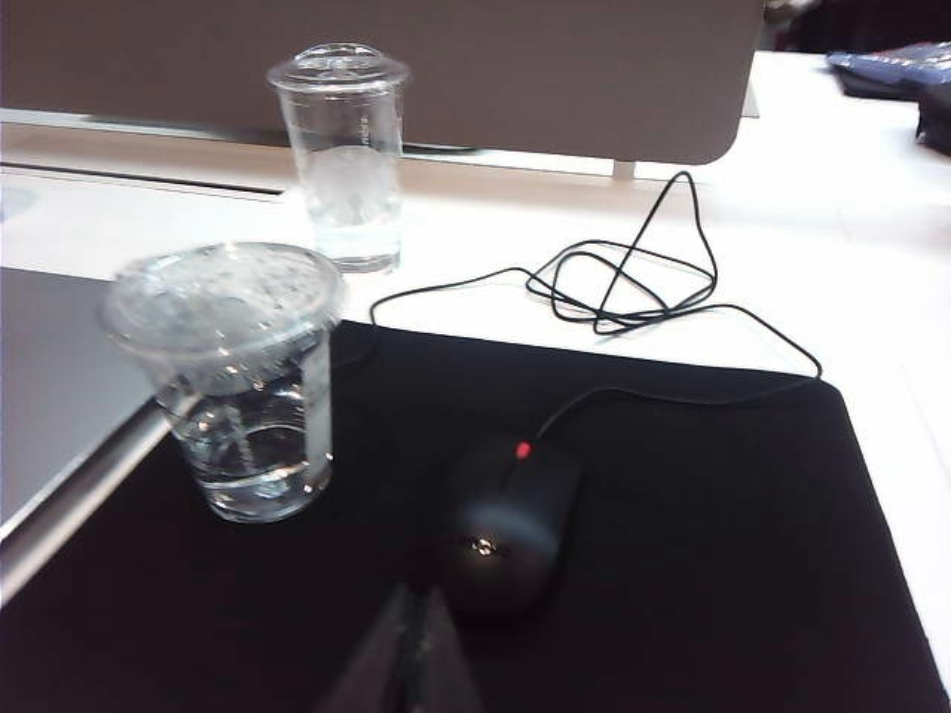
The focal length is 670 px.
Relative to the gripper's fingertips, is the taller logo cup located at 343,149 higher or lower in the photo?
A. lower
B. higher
B. higher
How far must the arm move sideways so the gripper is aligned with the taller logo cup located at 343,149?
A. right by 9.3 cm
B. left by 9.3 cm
B. left by 9.3 cm
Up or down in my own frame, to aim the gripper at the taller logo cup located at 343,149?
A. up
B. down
B. down
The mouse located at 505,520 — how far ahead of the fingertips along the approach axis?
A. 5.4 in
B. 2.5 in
A. 5.4 in
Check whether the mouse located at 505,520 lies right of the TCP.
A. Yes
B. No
A. Yes
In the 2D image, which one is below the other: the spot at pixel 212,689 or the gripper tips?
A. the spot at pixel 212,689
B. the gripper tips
A. the spot at pixel 212,689
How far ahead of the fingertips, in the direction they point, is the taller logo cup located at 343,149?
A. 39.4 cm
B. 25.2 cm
A. 39.4 cm
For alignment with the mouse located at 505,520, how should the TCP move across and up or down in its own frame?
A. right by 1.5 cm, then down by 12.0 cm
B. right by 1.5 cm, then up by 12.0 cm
A. right by 1.5 cm, then down by 12.0 cm
